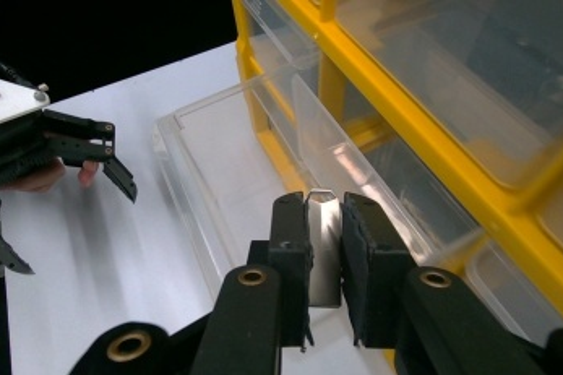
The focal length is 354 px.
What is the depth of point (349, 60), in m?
0.16
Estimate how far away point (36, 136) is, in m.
0.28
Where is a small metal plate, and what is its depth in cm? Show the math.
Pixel: (322, 250)
Opposite edges: (324, 190), (324, 308)
Size in the image = 308 - 190 = 118 px
Real size ≈ 3.3 cm
Distance from the camera = focal length · real size / size in the image = 354 · 3.3 / 118 = 9.9 cm
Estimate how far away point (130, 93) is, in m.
0.47
